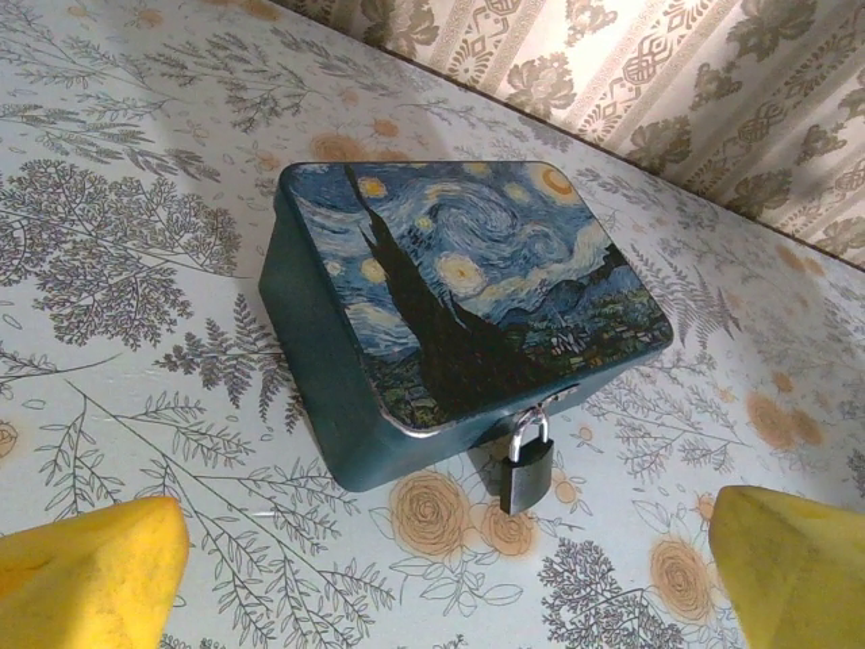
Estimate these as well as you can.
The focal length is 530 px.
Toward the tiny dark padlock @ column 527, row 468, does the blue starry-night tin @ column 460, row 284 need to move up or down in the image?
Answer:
down
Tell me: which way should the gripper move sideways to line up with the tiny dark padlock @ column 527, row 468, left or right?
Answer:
right
